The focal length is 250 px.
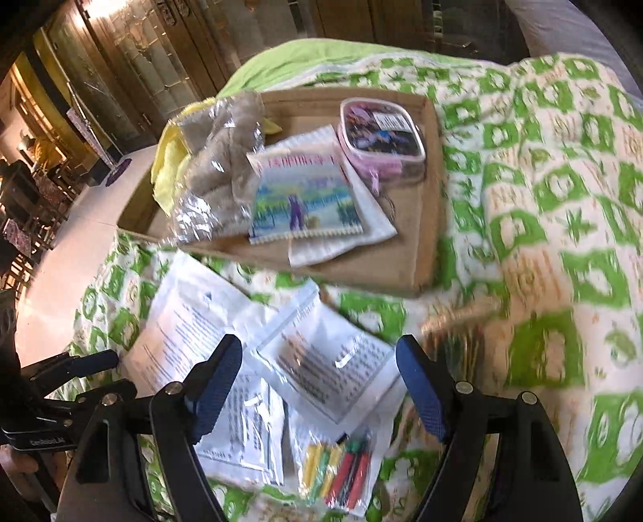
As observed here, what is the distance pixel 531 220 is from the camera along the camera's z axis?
0.114 metres

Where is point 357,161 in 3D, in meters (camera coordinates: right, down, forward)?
(0.028, -0.082, 0.172)

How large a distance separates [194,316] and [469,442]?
189 mm

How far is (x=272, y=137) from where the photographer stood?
0.791ft

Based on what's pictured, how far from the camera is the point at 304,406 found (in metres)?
0.131

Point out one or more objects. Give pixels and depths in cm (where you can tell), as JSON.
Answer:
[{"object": "green-and-white bedspread", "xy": [563, 209]}, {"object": "picture notebook", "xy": [302, 201], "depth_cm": 15.3}, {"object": "shallow cardboard tray", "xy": [422, 245], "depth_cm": 15.0}, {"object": "yellow cloth", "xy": [167, 161], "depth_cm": 21.0}, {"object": "pink zip case", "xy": [382, 133], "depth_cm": 17.6}]

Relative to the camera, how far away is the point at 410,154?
167 mm

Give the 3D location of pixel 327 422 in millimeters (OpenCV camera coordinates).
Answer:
(5, 88, 126)

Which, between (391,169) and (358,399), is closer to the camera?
(358,399)

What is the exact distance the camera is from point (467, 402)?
6.1 centimetres

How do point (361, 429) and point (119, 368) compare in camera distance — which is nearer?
point (361, 429)

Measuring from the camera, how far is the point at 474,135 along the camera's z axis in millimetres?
192

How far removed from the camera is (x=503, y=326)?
11.0cm

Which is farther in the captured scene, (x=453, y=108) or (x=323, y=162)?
(x=453, y=108)

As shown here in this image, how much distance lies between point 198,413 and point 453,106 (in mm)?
305

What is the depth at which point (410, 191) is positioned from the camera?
0.189 metres

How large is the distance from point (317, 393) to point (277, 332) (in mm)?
46

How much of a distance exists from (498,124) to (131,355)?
0.421 metres
